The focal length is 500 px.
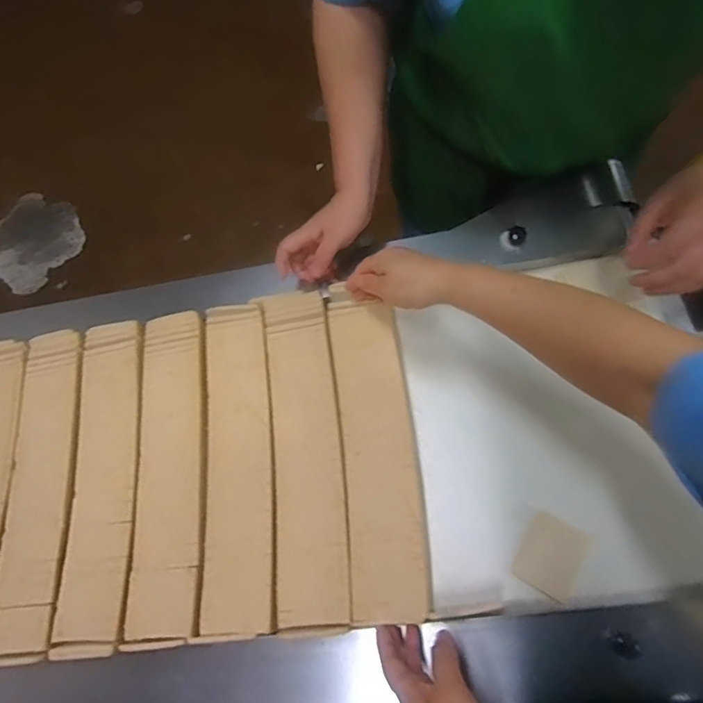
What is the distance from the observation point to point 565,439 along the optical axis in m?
0.576

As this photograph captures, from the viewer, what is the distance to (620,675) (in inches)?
18.71

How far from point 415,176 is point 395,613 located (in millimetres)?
675

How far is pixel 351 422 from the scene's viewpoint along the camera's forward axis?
56.5 centimetres

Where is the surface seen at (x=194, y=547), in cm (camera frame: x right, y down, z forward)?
(-17.0, 21.3, 54.1)

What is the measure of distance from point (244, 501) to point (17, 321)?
49.4 cm

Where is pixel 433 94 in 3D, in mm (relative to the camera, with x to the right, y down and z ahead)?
(103, -326, 630)

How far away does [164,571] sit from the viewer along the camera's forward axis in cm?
53.2

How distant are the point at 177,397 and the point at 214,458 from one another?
3.65 inches

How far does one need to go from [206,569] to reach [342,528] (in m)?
0.153

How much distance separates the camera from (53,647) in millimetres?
527

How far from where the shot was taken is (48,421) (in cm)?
63.3

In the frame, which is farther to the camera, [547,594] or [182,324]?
[182,324]

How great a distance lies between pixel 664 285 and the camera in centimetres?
46.2

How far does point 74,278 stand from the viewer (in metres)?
1.937

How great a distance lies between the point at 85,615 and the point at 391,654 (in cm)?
33.2

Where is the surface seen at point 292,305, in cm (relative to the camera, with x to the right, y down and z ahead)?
(-7.7, -6.0, 64.4)

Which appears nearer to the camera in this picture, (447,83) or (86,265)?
(447,83)

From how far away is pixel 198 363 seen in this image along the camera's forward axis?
0.630 meters

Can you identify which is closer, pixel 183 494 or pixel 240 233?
pixel 183 494

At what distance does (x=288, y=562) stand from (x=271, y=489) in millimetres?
78

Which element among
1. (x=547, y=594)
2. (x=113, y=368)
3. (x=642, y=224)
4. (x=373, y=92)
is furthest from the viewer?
(x=113, y=368)

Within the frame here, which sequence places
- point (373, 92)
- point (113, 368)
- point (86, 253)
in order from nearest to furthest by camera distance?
point (373, 92) → point (113, 368) → point (86, 253)
